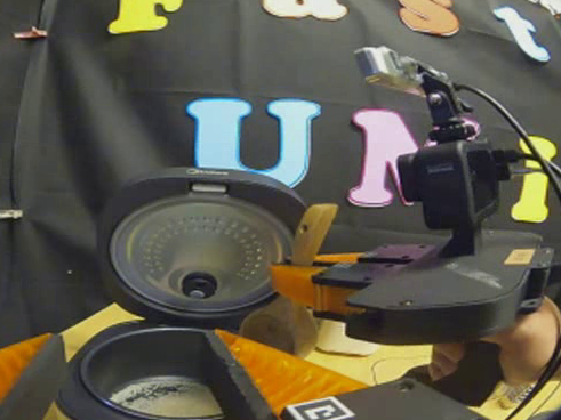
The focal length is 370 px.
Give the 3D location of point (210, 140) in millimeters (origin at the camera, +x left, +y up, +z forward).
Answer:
(175, 203, 915)

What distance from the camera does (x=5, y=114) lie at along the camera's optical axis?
84.1 cm

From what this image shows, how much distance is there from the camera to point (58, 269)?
99.3 cm

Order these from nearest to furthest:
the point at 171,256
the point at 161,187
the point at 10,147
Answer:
the point at 161,187, the point at 171,256, the point at 10,147

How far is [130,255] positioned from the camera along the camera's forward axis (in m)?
0.385

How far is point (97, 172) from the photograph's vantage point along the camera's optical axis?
92.6cm

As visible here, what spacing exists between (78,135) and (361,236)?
864 millimetres

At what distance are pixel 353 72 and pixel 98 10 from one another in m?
0.796

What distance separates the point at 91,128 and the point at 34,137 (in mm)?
217

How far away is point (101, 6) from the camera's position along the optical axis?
2.870 ft

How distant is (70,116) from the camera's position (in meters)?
0.911

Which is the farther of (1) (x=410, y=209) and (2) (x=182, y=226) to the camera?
(1) (x=410, y=209)

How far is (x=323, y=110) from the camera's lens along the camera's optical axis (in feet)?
2.999

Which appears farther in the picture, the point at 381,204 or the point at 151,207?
the point at 381,204

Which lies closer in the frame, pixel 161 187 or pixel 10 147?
pixel 161 187

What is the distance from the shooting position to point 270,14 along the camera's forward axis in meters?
0.890

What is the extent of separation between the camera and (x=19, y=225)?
0.937m

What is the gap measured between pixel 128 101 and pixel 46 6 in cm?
55.3

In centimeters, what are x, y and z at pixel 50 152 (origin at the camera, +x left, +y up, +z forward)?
(68.0, 20.1, 92.2)

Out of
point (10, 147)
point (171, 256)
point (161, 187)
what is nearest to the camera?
point (161, 187)

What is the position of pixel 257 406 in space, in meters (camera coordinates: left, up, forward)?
(0.001, -0.066, 0.096)

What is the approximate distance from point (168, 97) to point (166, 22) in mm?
275

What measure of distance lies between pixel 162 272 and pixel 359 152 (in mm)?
671
